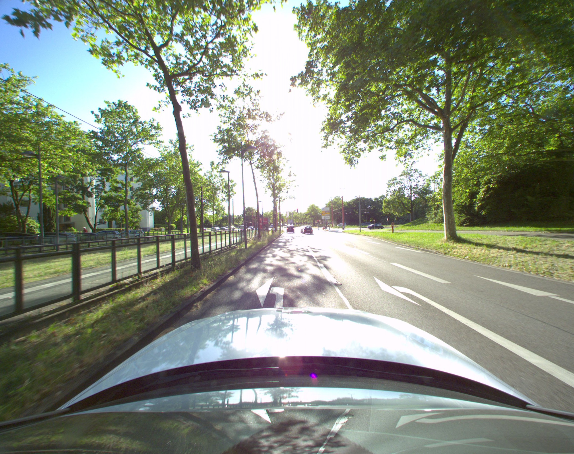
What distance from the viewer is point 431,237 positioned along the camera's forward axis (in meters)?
16.2

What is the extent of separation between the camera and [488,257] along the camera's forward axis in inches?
352

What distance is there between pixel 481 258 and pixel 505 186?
1901cm

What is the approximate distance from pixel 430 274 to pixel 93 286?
842 centimetres

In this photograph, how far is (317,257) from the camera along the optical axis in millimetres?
10629

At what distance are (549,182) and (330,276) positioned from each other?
25360mm

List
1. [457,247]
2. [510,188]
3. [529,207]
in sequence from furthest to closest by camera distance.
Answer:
[510,188] > [529,207] > [457,247]

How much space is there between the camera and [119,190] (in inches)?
1501

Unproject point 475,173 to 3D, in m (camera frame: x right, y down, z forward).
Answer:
(19.26, -5.37, 22.46)

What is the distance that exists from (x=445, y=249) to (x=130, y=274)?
43.5ft

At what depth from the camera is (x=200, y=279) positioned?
5.18 m

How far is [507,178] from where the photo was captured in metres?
21.5

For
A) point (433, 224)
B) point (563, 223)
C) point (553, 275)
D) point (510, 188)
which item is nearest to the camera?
point (553, 275)

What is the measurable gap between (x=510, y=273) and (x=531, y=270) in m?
0.83

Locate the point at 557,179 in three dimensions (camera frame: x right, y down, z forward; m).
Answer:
(22.86, -3.92, 18.45)

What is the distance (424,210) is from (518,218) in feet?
58.1

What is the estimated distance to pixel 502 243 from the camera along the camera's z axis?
10.5m

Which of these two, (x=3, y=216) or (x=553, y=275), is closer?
(x=553, y=275)

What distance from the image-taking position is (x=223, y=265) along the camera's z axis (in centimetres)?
676

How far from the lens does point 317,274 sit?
6759 mm

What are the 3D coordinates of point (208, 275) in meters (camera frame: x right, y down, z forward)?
(-2.20, 1.31, 5.73)

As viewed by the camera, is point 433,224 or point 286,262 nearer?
point 286,262

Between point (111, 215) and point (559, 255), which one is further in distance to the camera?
point (111, 215)
